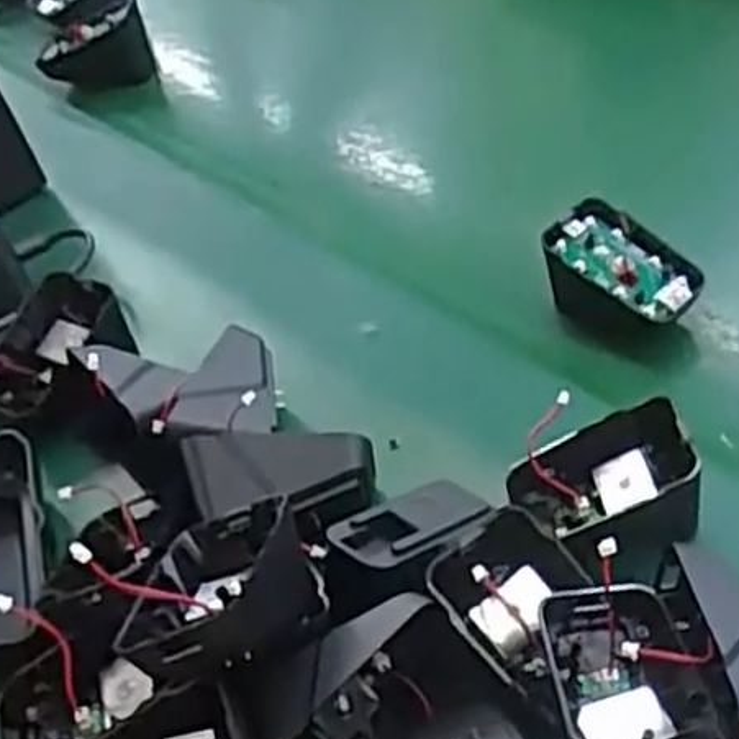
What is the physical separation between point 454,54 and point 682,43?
11.55 inches

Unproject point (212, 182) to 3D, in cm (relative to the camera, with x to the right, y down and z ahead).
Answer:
(-8.5, -10.2, 65.4)

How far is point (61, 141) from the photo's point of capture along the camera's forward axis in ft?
2.346

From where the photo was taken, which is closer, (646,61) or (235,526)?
(235,526)

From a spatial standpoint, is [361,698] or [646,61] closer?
[361,698]

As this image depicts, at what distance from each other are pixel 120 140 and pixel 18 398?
0.262m

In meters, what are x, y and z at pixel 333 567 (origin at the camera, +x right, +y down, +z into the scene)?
(-0.011, 0.068, 0.367)

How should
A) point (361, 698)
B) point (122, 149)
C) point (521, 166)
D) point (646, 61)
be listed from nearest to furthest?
point (361, 698) < point (122, 149) < point (646, 61) < point (521, 166)

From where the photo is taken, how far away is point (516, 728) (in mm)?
317

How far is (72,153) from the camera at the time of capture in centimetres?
70.4

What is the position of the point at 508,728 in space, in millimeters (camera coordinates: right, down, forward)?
(42, 108, 316)

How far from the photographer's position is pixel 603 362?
49.4cm

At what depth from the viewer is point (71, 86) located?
76.9 cm

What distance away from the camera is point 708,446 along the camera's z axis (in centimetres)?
41.6

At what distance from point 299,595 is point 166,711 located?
2.09 inches

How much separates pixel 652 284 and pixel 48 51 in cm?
49.3

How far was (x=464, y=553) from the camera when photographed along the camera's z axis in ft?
1.126

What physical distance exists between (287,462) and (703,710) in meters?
0.173

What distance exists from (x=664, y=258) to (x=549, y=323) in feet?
0.209

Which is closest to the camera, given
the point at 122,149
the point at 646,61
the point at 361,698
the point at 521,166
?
the point at 361,698

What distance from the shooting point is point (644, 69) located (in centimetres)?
101.4

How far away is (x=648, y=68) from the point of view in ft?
3.310
